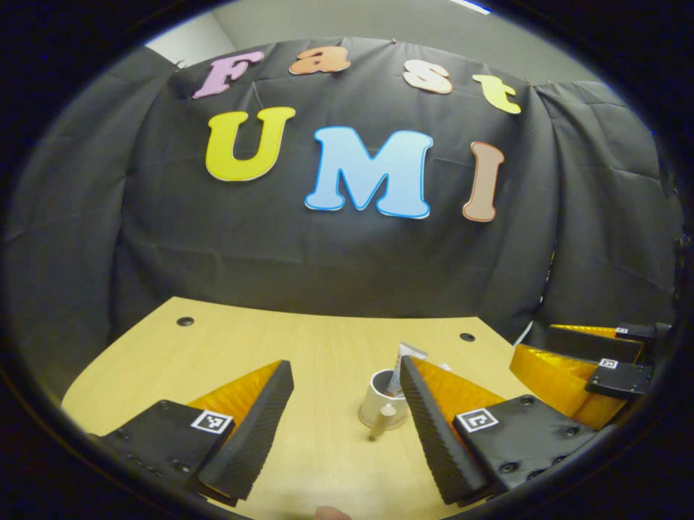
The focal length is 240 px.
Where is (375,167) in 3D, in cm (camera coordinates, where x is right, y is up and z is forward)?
(7.5, 27.5, 56.1)

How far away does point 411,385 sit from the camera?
0.099 metres

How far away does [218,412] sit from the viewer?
0.201ft

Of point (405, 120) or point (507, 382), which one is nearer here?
point (507, 382)

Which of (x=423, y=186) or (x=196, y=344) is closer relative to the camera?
(x=196, y=344)

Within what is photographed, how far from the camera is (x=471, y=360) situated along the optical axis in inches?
18.44

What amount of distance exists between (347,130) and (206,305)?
74.3 centimetres

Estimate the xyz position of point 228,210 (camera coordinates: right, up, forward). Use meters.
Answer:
(-0.338, 0.164, 0.589)

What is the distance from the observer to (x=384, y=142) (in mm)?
546

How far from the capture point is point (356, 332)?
605mm

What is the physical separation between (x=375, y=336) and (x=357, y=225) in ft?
1.129

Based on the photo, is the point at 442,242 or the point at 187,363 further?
the point at 442,242

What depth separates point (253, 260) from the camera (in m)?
0.628

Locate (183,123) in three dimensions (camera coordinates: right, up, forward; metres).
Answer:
(-0.544, 0.528, 0.490)

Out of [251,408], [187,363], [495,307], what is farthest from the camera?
[495,307]

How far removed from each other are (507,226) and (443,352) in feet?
1.643

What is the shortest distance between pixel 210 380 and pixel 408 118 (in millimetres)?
882

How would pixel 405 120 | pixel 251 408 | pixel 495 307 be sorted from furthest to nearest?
pixel 495 307, pixel 405 120, pixel 251 408

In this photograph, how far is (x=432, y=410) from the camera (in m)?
0.068

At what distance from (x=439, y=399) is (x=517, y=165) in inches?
33.06

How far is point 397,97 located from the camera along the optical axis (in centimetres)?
51.0

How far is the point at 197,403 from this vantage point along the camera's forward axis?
6.4cm

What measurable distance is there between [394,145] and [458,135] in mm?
222
